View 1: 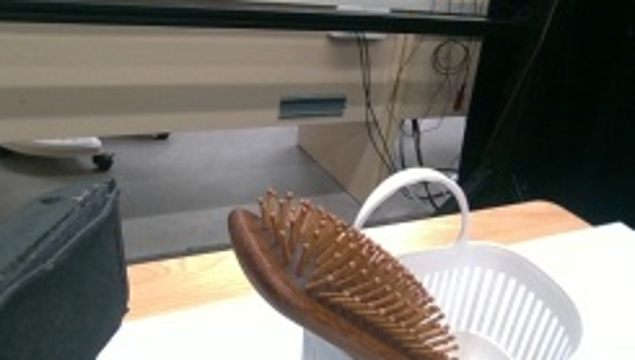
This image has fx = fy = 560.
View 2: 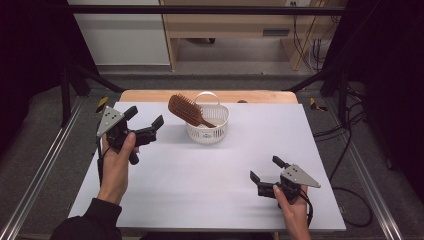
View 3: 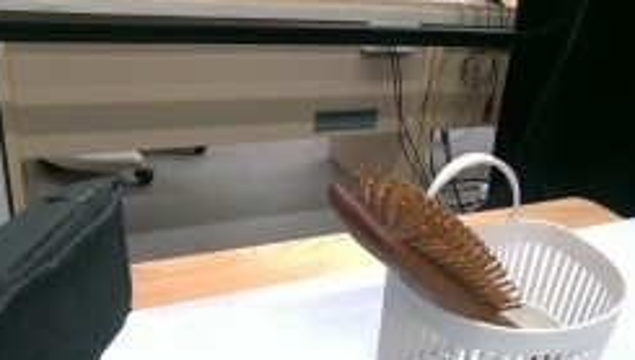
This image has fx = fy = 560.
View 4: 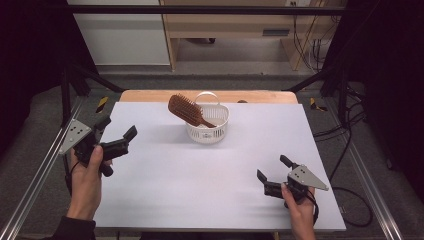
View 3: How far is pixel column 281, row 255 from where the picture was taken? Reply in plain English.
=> Looks like 0.57 m.
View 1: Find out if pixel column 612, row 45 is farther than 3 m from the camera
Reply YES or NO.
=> NO
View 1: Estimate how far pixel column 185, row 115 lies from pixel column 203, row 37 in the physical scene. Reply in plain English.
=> It's about 0.22 m.
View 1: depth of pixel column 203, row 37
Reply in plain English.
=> About 1.39 m.
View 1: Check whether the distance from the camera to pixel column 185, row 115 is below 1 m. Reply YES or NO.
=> NO
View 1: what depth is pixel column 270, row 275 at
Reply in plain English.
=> Around 0.22 m.
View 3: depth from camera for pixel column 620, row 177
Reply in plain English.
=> Roughly 1.58 m.
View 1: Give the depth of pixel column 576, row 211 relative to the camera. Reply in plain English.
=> I'd estimate 1.62 m.
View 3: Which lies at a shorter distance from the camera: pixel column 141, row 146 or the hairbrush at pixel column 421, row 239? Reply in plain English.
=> The hairbrush at pixel column 421, row 239 is in front.
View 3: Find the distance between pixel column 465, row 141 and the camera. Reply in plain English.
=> Approximately 2.10 m.
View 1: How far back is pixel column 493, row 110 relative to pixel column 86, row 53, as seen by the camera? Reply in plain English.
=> That's about 0.22 m.
